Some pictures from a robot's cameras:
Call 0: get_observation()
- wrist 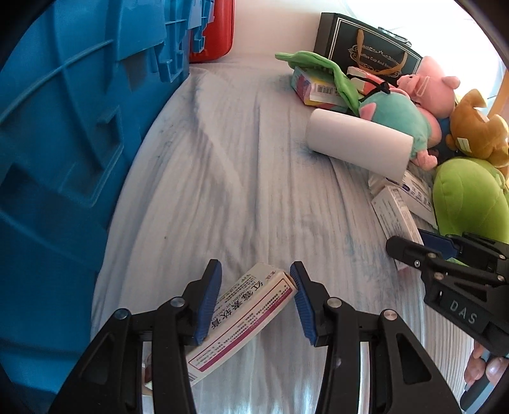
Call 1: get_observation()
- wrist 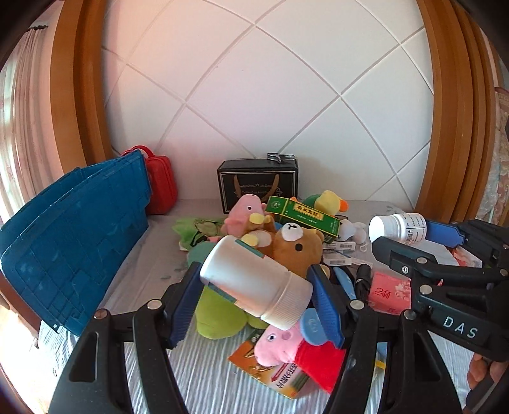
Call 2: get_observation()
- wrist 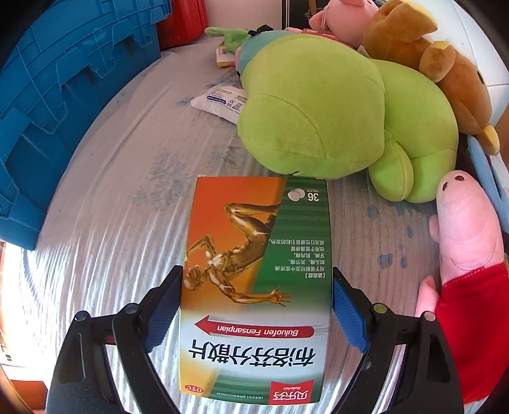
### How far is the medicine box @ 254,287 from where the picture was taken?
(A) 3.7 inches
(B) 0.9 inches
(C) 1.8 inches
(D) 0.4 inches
A

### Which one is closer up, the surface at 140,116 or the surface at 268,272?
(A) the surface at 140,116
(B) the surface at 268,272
B

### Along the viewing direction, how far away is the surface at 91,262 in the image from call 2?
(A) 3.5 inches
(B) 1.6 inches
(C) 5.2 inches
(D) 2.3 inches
C

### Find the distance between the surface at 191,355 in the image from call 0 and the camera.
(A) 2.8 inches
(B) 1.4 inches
A

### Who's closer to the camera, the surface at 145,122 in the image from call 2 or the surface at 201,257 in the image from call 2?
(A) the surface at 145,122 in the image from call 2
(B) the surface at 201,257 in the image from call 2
B

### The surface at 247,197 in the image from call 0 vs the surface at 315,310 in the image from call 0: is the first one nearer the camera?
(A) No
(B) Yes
A

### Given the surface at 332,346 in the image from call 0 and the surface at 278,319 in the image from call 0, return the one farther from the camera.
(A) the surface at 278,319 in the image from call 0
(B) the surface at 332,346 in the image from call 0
A

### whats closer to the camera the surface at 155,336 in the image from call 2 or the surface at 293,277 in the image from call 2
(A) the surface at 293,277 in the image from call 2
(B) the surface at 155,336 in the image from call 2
B

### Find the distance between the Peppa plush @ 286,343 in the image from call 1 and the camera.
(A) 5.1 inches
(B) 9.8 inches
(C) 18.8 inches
B

